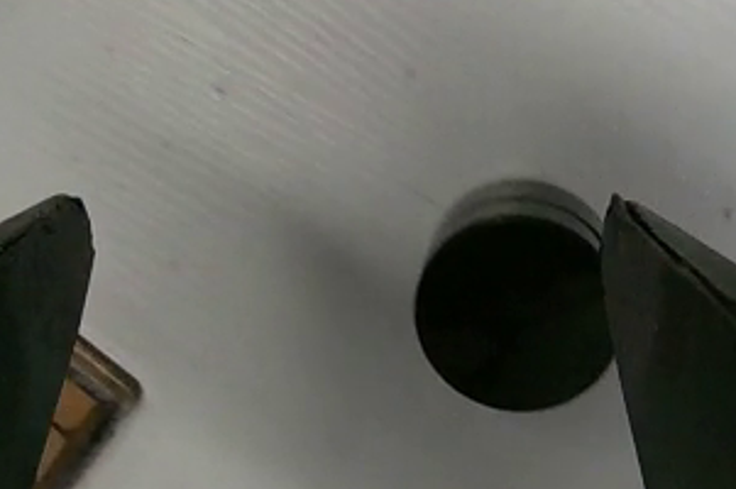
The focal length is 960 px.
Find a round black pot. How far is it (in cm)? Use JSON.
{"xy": [514, 301], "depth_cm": 20.5}
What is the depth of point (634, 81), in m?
0.226
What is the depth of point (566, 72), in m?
0.227
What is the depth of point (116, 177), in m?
0.250
